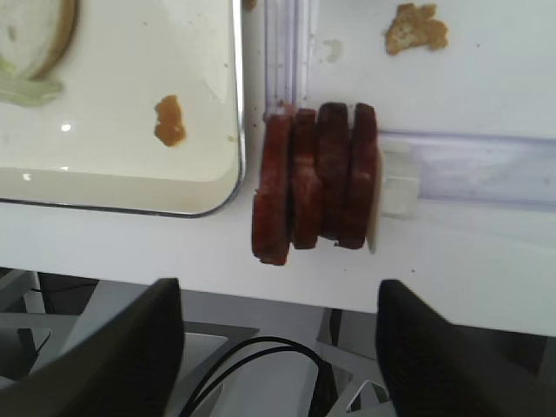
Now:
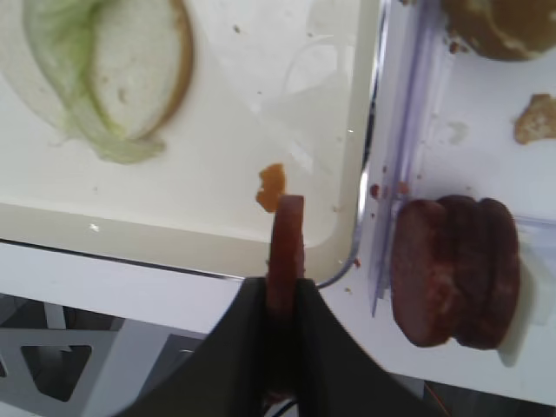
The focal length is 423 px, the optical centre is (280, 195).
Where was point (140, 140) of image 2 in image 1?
[36, 79]
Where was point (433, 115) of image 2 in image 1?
[311, 35]
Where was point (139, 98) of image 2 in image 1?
[25, 33]
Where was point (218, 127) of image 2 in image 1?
[110, 62]
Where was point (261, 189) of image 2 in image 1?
[158, 123]
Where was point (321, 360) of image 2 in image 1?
on the gripper
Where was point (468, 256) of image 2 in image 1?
[327, 148]
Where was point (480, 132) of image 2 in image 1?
[355, 47]
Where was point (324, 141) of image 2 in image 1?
[212, 68]
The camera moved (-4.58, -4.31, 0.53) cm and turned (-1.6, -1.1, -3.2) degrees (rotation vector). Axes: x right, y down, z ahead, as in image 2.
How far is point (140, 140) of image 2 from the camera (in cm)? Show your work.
Match in image 1: (36, 79)
Lens distortion: small
Without the rotation = (36, 79) rotated by (1.6, 1.1, 3.2) degrees = (52, 54)
Disparity in x = 52 - 140 = -88 px
Pixels from centre = 52 - 280 = -228 px
Depth = (focal length × move right - pixels from centre × move ahead) / disparity = (423 × (-4.58) - (-228) × 0.53) / (-88) = (-1937.34 - (-120.84)) / (-88) = -1816.5 / (-88) = 20.6 cm
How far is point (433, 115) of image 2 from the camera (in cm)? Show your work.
Match in image 1: (311, 35)
Lens distortion: small
Without the rotation = (311, 35) rotated by (1.6, 1.1, 3.2) degrees = (329, 23)
Disparity in x = 329 - 433 = -104 px
Pixels from centre = 329 - 280 = 49 px
Depth = (focal length × move right - pixels from centre × move ahead) / disparity = (423 × (-4.58) - 49 × 0.53) / (-104) = (-1937.34 - 25.97) / (-104) = -1963.31 / (-104) = 18.9 cm
